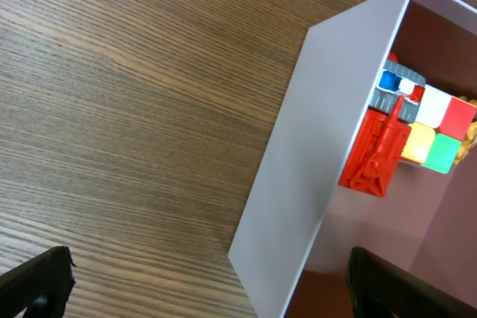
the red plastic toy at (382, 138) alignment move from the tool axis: right by 0.10 meters, up by 0.01 meters
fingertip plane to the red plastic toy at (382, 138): 0.08 meters
